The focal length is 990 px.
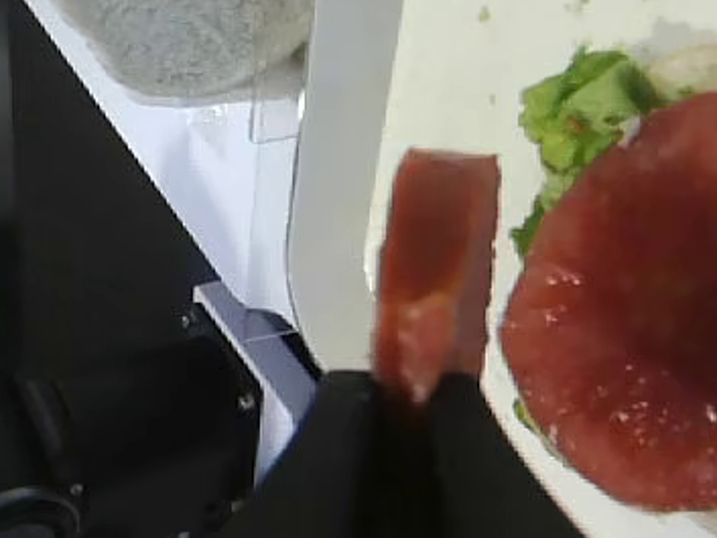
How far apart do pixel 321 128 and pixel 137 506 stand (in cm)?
27.7

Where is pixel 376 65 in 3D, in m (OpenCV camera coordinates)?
(0.005, -0.059, 0.286)

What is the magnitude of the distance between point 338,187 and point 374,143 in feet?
0.061

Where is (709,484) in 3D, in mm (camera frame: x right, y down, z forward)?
(61, 37, 173)

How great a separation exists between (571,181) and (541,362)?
0.036 m

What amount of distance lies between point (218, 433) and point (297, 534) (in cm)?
43.2

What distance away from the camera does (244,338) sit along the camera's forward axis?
51.6cm

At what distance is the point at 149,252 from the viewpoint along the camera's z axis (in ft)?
2.159

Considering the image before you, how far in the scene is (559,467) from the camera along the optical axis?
0.850 ft

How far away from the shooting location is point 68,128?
73.6cm

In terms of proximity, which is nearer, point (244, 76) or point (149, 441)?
point (244, 76)

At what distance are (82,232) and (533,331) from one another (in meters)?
0.617

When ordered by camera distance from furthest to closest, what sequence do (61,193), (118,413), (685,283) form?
(61,193) > (118,413) > (685,283)

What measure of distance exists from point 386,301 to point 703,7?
0.107m

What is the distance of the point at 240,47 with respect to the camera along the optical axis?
30.4cm

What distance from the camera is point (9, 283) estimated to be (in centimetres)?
89.4

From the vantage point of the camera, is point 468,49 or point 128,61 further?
point 128,61

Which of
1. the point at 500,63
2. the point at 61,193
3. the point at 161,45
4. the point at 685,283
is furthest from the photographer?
the point at 61,193

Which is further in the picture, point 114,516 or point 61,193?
point 61,193

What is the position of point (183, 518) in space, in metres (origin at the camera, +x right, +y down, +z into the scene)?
(-0.090, 0.128, 0.533)

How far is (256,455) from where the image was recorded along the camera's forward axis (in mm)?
526

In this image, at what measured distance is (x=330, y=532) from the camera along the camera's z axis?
0.086 meters

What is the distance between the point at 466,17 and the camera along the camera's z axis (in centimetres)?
25.2
